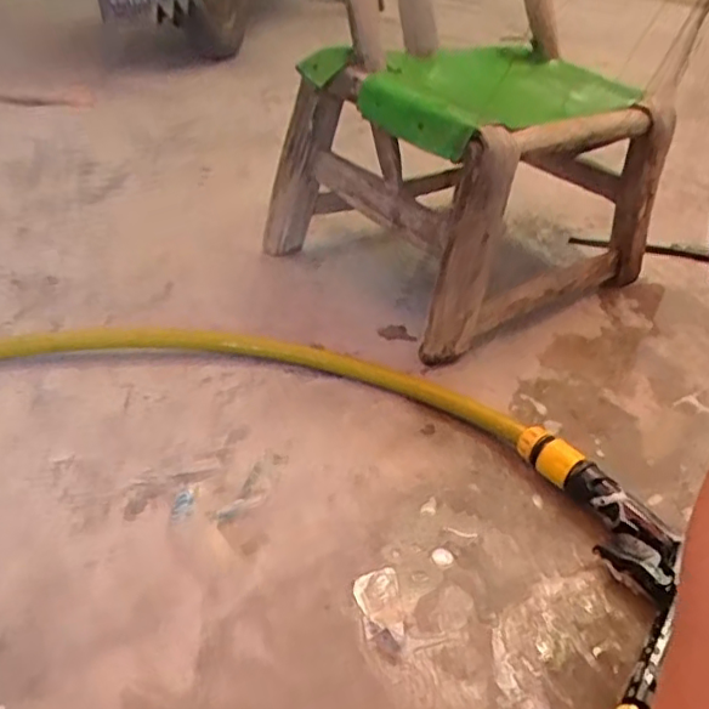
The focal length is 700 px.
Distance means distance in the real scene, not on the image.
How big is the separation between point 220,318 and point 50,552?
306 millimetres

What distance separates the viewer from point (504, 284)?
85.5cm

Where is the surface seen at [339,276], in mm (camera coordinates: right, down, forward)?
(-19, -98, 867)

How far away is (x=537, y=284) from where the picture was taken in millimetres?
771

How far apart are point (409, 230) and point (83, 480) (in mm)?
391

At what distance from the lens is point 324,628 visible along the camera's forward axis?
1.534 feet

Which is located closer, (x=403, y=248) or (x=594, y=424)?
(x=594, y=424)

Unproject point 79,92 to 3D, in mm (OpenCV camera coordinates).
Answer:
(-450, -428, 1138)

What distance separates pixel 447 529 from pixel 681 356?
16.02 inches

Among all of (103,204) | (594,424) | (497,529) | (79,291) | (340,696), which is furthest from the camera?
(103,204)

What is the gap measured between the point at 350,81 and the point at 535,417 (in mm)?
380

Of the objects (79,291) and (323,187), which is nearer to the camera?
(79,291)

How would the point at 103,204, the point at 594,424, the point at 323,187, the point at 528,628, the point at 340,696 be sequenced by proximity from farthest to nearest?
the point at 103,204 > the point at 323,187 > the point at 594,424 > the point at 528,628 > the point at 340,696

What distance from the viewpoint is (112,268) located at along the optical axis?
829mm

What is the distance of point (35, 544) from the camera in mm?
498

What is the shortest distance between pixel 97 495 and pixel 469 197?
406 millimetres

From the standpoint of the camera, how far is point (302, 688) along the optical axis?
0.433 meters

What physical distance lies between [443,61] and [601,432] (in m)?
0.471

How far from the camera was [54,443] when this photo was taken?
57.6 cm

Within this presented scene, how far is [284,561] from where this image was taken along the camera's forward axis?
507 mm

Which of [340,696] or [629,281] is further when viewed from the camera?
[629,281]

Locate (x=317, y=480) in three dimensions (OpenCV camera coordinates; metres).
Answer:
(-0.030, 0.103, 0.572)

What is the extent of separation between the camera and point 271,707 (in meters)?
0.422
